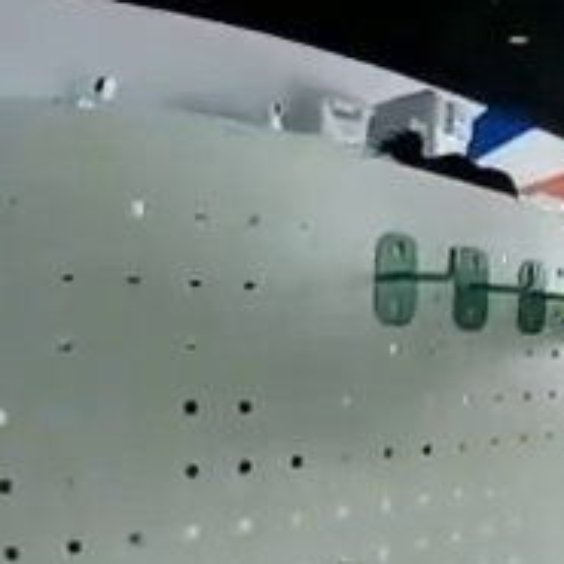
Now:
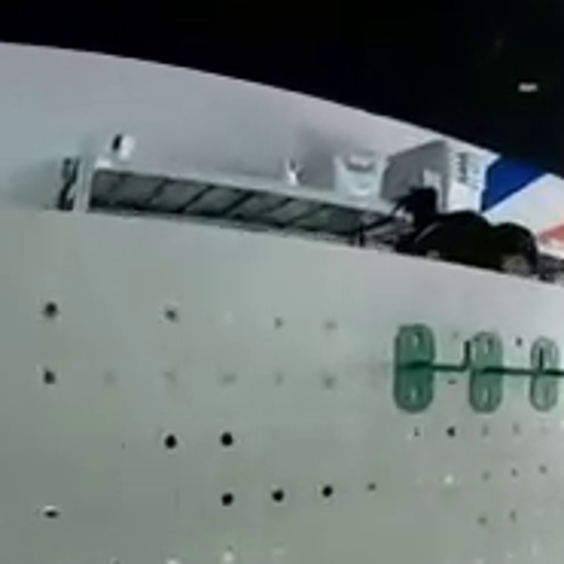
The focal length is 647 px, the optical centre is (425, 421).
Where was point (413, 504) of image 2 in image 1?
[392, 424]
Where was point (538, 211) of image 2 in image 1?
[524, 163]
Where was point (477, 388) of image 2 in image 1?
[461, 304]
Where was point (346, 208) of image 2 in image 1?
hidden
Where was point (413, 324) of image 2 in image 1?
[394, 233]
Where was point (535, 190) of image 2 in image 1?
[522, 143]
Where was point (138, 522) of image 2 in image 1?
[100, 430]
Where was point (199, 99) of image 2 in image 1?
[186, 43]
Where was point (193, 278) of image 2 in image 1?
[169, 174]
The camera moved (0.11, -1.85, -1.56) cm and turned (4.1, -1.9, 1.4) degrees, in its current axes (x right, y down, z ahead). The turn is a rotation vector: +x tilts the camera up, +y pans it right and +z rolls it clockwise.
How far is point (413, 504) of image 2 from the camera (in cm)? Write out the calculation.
Match in image 1: (392, 424)
Lens distortion: small
With the camera's turn undone = (392, 424) rotated by (-4.1, 1.9, -1.4) degrees = (414, 471)
Parallax in y = 471 - 504 = -33 px
Pixels from centre = 471 - 421 = 50 px
Depth = (focal length · move down - pixels from centre · move ahead) / parallax = (647 · (-1.85) - 50 · (-1.56)) / (-33) = (-1196.95 - (-78)) / (-33) = -1118.95 / (-33) = 33.9 cm
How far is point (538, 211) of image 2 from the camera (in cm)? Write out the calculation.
Match in image 1: (524, 163)
Lens distortion: too large to triangulate
Estimated depth ≈ 430.3 cm
